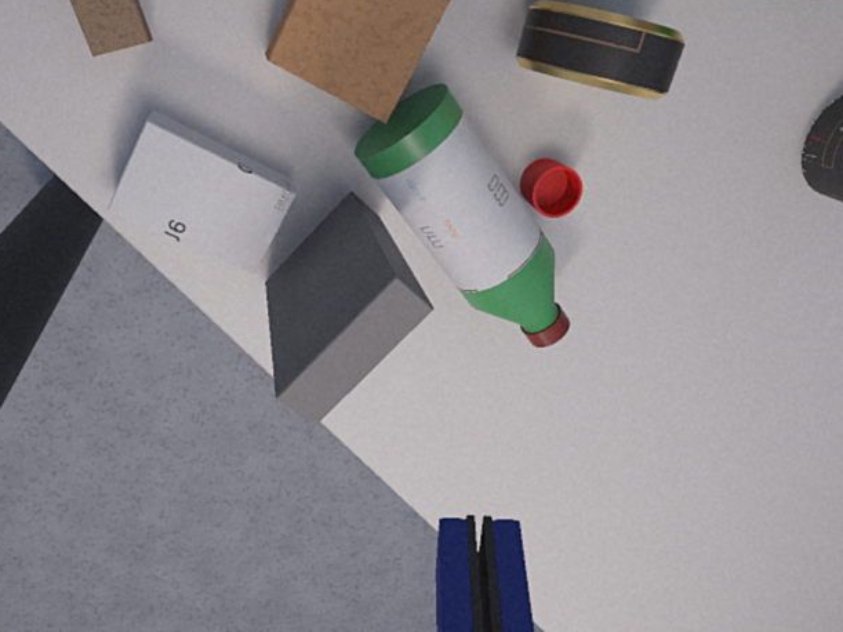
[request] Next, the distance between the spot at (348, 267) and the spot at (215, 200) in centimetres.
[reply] About 8.8 centimeters.
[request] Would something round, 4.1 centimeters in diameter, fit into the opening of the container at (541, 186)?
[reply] No.
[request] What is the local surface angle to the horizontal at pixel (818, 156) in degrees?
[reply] About 90°.
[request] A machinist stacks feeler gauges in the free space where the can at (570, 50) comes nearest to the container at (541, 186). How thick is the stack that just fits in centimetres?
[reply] About 5.0 centimeters.
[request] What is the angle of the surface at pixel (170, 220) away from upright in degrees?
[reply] About 90°.
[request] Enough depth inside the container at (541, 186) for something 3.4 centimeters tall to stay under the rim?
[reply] No.
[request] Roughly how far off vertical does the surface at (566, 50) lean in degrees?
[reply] About 42°.
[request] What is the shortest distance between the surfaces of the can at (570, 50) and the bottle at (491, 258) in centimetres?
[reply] About 3.9 centimeters.
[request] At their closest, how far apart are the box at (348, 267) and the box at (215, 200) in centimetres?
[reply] About 1.7 centimeters.
